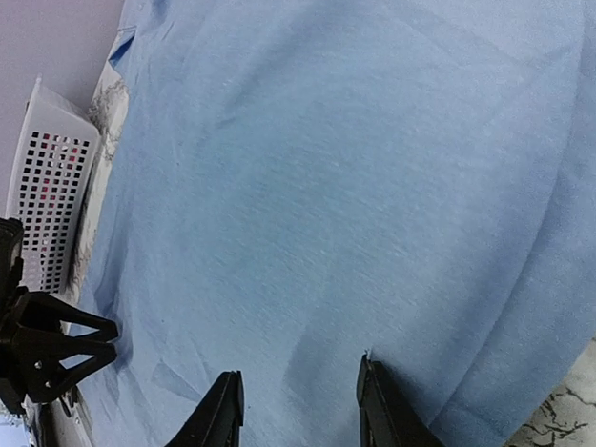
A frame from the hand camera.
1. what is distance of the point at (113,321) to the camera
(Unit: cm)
23.8 centimetres
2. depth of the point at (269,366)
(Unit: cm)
12.9 centimetres
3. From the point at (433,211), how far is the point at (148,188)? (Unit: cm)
20.0 centimetres
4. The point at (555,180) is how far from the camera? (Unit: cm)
7.0 centimetres
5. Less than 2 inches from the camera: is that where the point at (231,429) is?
no
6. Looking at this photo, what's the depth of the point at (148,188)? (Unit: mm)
223 millimetres
